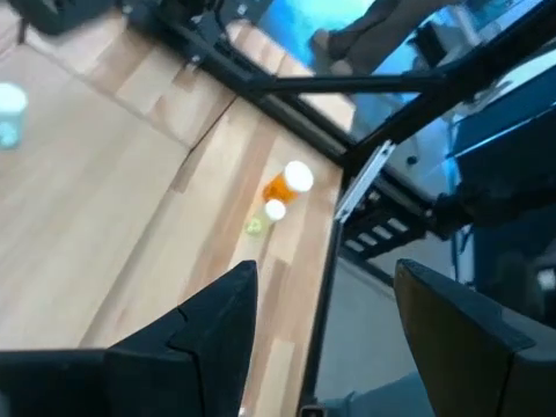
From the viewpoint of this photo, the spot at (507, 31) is seventeen inches away.
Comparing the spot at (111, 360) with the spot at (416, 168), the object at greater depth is the spot at (416, 168).
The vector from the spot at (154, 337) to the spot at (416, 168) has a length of one hundred six inches.
